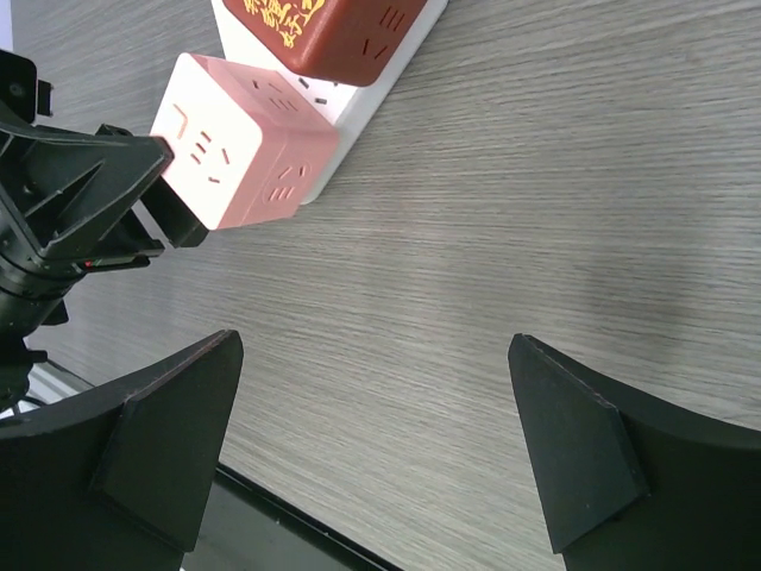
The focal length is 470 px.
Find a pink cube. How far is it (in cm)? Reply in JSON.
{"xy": [250, 142], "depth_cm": 19.5}
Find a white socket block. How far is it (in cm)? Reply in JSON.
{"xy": [347, 106], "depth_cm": 23.8}
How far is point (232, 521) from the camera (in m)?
0.374
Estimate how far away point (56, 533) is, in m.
0.069
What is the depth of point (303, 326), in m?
0.311
